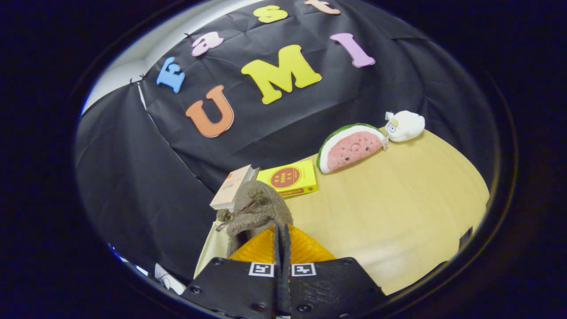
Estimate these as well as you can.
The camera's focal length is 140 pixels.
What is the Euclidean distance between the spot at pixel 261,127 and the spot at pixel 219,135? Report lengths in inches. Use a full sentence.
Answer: The spot at pixel 219,135 lies at a distance from the spot at pixel 261,127 of about 11.2 in.
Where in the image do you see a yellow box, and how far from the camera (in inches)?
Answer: 289,178, 22.3 in
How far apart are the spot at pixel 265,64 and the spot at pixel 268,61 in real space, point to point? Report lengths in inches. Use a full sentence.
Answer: Going straight from the spot at pixel 265,64 to the spot at pixel 268,61 covers 1.1 in.
